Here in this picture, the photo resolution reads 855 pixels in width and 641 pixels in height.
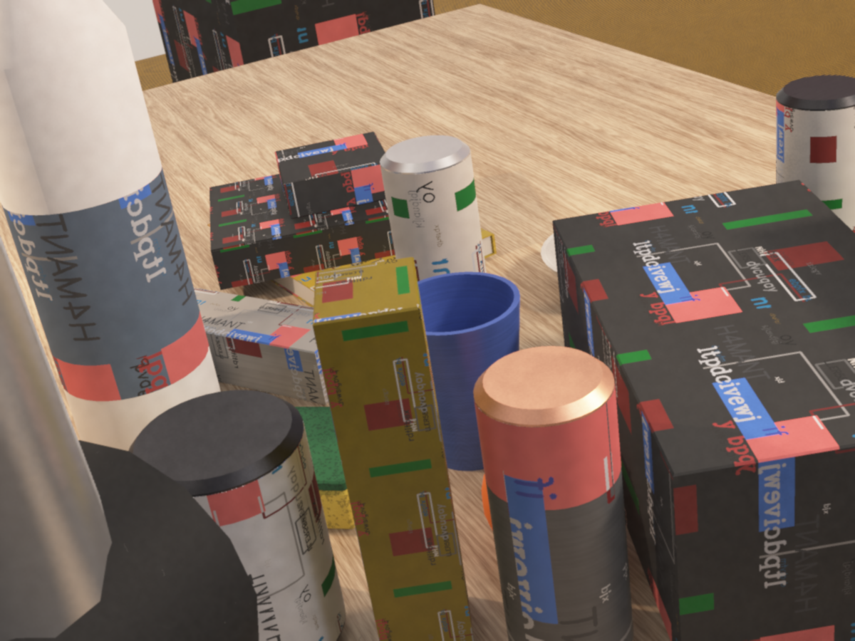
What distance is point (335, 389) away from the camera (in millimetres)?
429

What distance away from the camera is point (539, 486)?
431mm

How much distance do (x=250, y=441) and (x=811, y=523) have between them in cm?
22.1

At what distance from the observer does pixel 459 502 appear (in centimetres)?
59.9

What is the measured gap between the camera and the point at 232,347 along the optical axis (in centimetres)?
72.0

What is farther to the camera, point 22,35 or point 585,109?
point 585,109

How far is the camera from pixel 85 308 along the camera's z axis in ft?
2.076

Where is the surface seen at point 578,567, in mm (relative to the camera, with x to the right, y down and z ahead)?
(58, 95, 448)

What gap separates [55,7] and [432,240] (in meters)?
0.237

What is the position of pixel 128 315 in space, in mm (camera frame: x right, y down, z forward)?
(-163, -3, 639)

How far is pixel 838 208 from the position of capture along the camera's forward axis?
0.682m

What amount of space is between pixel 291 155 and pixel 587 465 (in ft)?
1.673

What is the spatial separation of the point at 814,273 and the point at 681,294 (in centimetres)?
6.3

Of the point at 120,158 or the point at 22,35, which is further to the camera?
the point at 120,158

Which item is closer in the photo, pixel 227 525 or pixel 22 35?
pixel 227 525

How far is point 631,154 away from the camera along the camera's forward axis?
0.990m

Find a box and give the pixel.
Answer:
(392, 449)

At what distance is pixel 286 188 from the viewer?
2.727 ft
